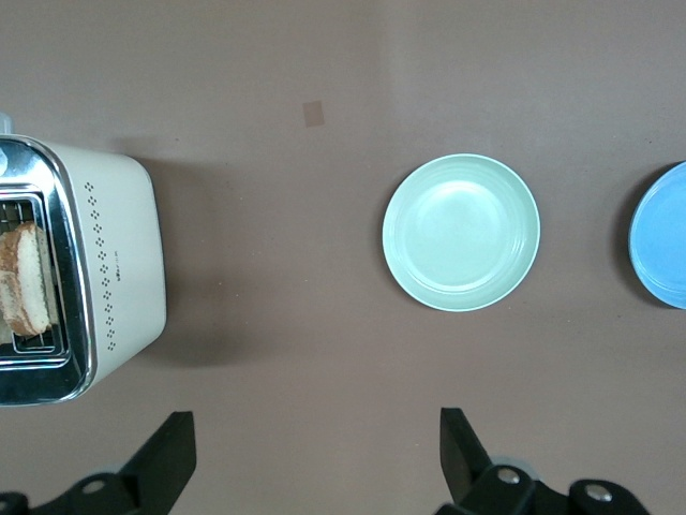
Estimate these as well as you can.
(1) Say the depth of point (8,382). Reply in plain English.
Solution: Point (8,382) appears at a camera distance of 38.6 centimetres.
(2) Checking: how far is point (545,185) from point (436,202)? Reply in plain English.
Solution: The straight-line distance between point (545,185) and point (436,202) is 14.4 centimetres.
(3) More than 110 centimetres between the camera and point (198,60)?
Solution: No
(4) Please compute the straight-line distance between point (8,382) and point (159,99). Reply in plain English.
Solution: A straight line from point (8,382) to point (159,99) would be 35.5 centimetres long.
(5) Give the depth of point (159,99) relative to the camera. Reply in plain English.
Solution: The camera sees point (159,99) at a depth of 52.1 centimetres.
